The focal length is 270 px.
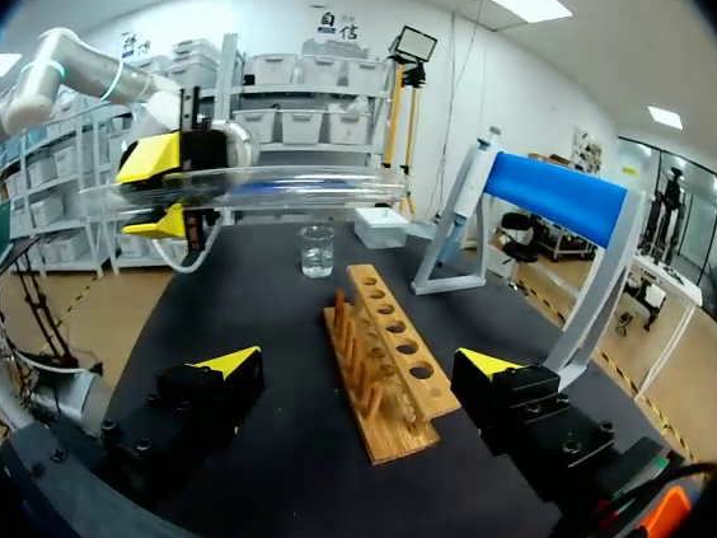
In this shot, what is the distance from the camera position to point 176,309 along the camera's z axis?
1.222 feet

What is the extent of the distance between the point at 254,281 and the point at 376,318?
0.296 meters

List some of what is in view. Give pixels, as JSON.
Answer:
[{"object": "single wooden rack", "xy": [394, 374]}]

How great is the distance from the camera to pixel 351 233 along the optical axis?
28.55 inches

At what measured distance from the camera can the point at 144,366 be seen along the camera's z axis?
25.6 cm

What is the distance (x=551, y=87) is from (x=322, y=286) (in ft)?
13.289

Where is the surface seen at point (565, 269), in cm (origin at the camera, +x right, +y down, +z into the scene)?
(242.6, 3.0, 247.4)

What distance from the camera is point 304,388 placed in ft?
0.930

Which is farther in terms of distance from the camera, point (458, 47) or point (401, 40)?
point (458, 47)

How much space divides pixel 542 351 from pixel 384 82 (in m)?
1.935

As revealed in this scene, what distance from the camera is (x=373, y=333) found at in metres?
0.357

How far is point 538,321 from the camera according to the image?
0.405 m

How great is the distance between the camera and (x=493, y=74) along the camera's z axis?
2123mm

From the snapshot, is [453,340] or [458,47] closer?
[453,340]

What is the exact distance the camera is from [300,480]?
18.3 centimetres

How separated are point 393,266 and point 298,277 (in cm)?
20.3

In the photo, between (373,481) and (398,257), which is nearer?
(373,481)

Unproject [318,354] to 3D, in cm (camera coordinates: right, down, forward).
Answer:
(-5.2, 11.1, 33.5)
